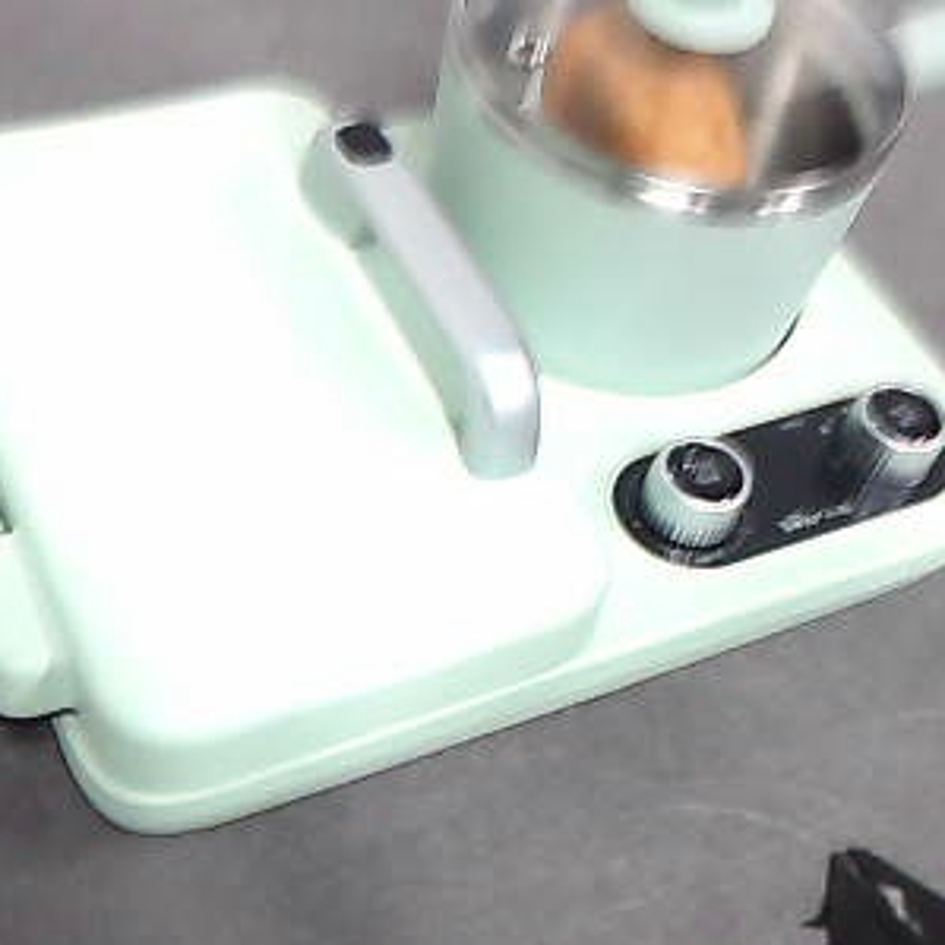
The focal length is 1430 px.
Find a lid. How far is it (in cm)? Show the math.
Position in the image: (674, 52)
Edge pixels: (453, 48), (892, 48)
Size in the image = 892 - 453 = 439 px
Physical size: about 15.0 cm
Distance = focal length * physical size / size in the image = 1430 * 15.0 / 439 = 48.9 cm
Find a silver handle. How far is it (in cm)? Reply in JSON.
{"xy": [374, 200], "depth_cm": 45.3}
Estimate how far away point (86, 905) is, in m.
0.44
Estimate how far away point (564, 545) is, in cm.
42.8
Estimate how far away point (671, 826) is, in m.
0.48
